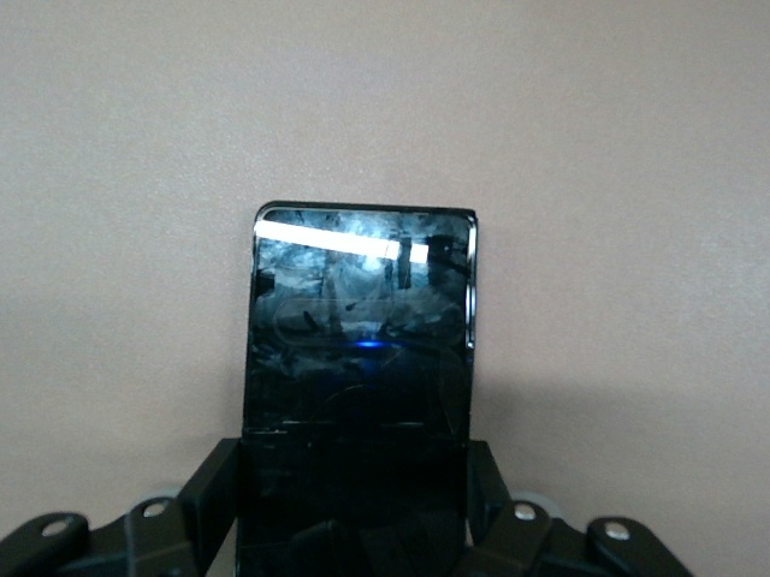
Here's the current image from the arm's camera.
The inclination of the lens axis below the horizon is 87°.
